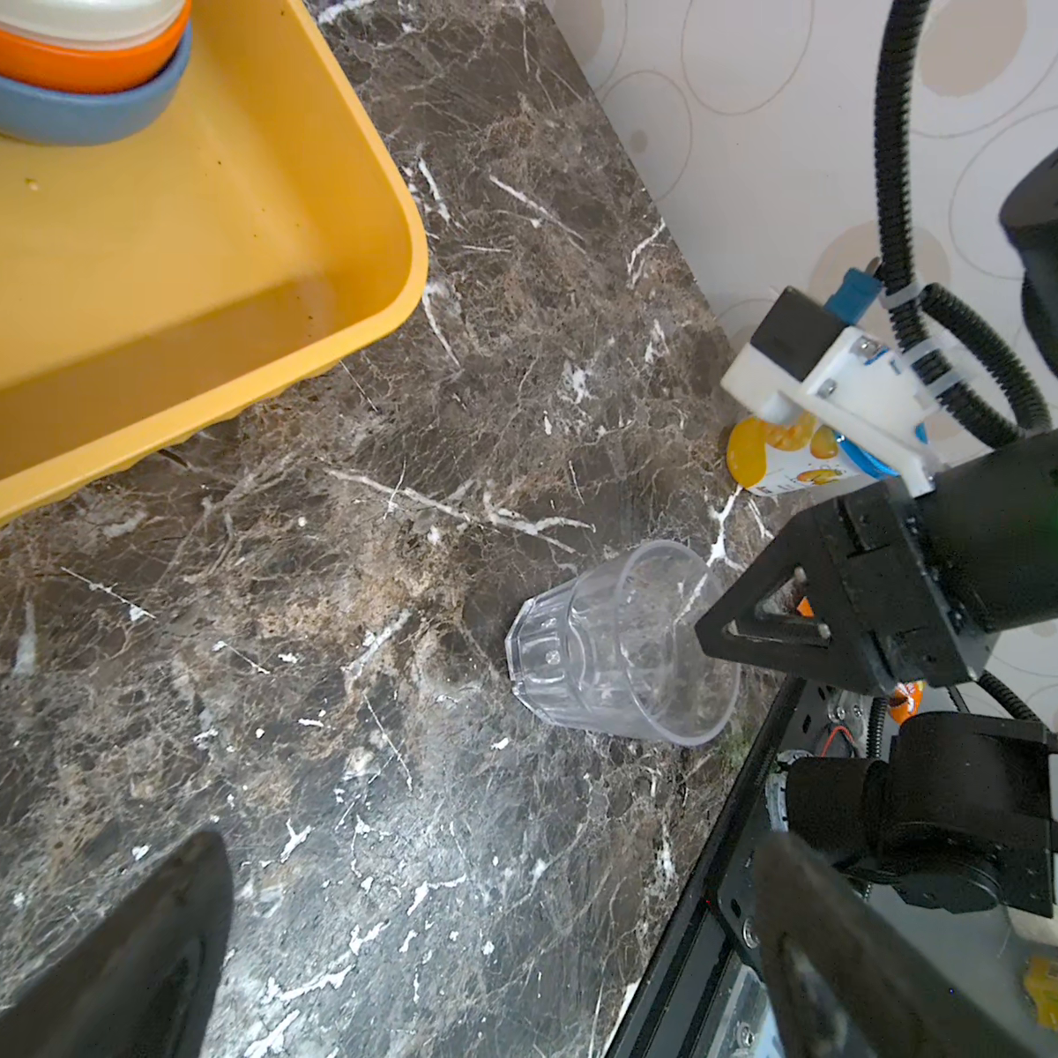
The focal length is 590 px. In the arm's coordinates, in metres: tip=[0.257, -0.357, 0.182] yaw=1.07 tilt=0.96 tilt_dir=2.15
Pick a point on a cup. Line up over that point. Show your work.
Cup: pixel (608, 663)
Spot straight below the gripper: (238, 809)
Gap right in the image: about 0.123 m
Gap up in the image: about 0.051 m
Image right, in the arm's axes = (cos(yaw), sin(yaw)) = (cos(1.07), sin(1.07)) = (0.480, 0.877)
Image up, in the arm's axes = (-sin(yaw), cos(yaw)) = (-0.877, 0.480)
Move = gap right * image right + gap up * image up = 0.123 * (0.480, 0.877) + 0.051 * (-0.877, 0.480) = (0.014, 0.132) m
New position = tip + move = (0.257, -0.357) + (0.014, 0.132) = (0.271, -0.225) m
Distance to move = sqrt(0.014^2 + 0.132^2) = 0.133 m
Lined up to begin with (within 0.02 m)? 0.133 >= 0.02, so no
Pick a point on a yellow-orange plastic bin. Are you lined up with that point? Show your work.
Yellow-orange plastic bin: pixel (179, 266)
Spot straight below the gripper: (238, 809)
Gap right in the image: about -0.054 m
Gap up in the image: about 0.209 m
Image right, in the arm's axes = (cos(yaw), sin(yaw)) = (cos(1.07), sin(1.07)) = (0.480, 0.877)
Image up, in the arm's axes = (-sin(yaw), cos(yaw)) = (-0.877, 0.480)
Move = gap right * image right + gap up * image up = -0.054 * (0.480, 0.877) + 0.209 * (-0.877, 0.480) = (-0.209, 0.053) m
New position = tip + move = (0.257, -0.357) + (-0.209, 0.053) = (0.048, -0.304) m
Distance to move = sqrt((-0.209)^2 + 0.053^2) = 0.216 m
Lined up (within 0.02 m)? 0.216 >= 0.02, so no
